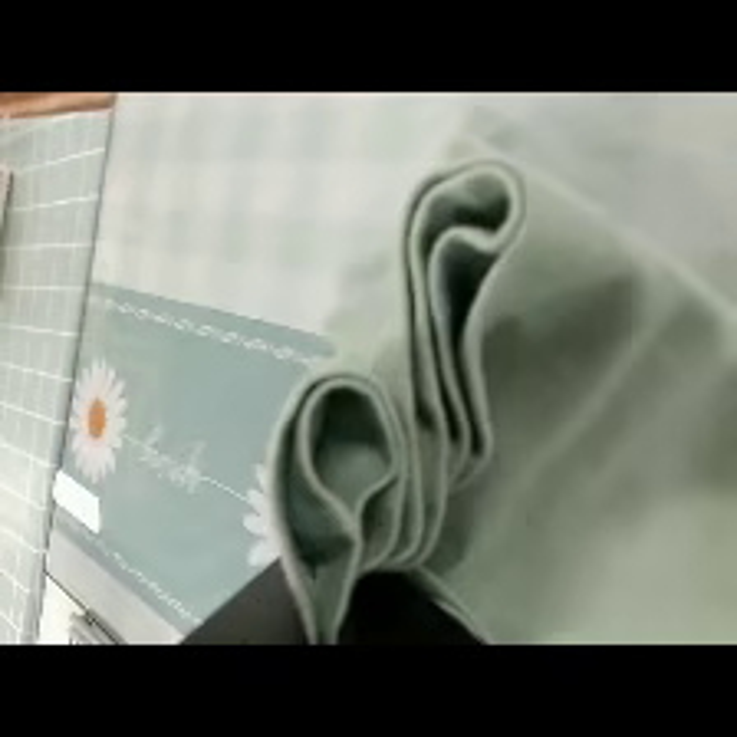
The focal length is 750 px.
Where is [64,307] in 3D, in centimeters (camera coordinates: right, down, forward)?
(-28.6, -11.4, 84.5)

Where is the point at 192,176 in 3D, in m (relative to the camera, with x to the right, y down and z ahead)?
(-0.111, -0.204, 0.658)

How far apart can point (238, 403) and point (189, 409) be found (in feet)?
0.23

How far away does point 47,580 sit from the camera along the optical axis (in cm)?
84.3

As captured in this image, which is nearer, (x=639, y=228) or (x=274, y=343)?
(x=639, y=228)

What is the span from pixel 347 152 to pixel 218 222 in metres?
0.15

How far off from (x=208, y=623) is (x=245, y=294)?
473mm

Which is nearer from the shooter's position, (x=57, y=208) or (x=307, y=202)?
(x=307, y=202)

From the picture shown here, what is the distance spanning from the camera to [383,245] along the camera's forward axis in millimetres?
483

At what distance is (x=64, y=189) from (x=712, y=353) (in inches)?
29.31

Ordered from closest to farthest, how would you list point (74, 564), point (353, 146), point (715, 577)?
point (715, 577), point (353, 146), point (74, 564)

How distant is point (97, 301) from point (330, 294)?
360 millimetres

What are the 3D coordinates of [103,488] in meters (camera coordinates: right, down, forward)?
(-0.216, 0.079, 0.753)

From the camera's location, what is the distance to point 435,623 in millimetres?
139

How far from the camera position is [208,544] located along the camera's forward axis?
613 mm

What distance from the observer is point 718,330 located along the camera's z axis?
0.31 meters

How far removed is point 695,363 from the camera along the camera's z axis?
12.57 inches

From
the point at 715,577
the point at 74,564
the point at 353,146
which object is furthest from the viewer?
the point at 74,564

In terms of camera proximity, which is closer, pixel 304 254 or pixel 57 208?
pixel 304 254

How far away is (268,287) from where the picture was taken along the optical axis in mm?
570

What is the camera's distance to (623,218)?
1.183 feet

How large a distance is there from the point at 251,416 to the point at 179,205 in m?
0.22

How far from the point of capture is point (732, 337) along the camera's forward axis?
0.31 meters
